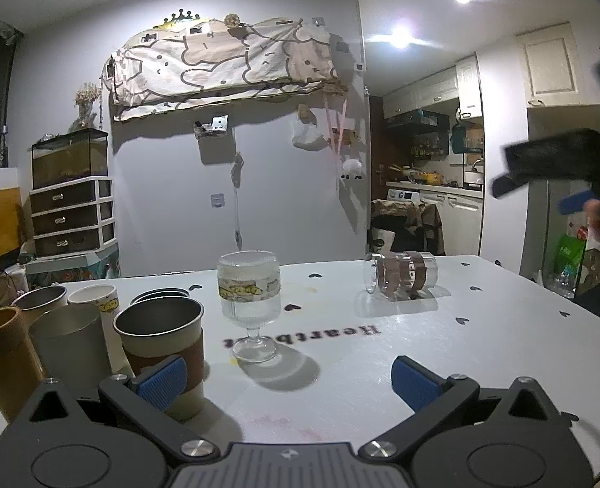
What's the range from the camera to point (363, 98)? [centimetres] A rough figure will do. 130 cm
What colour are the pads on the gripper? The pads are blue.
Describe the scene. A pale tabletop decorated with small dark hearts and printed lettering holds several cups on the left, an upright stemmed glass in the middle and a clear glass lying on its side. Gripper jaws with blue pads reach in from the bottom edge. Behind the table are a plain wall with a patterned cloth cover, a small drawer unit and a kitchen area.
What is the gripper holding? Nothing, it's open.
